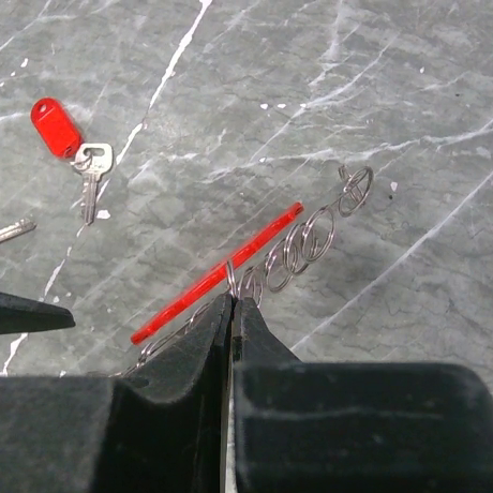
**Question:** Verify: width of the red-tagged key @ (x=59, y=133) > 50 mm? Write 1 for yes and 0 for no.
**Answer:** 0

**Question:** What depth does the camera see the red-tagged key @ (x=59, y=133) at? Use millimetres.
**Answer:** Around 273 mm

